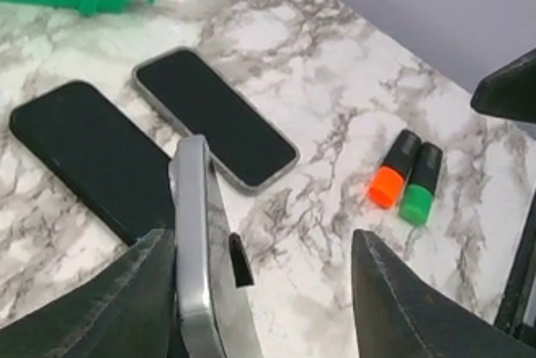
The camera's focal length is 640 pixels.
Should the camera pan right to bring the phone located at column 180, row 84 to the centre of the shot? No
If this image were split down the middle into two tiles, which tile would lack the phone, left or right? Right
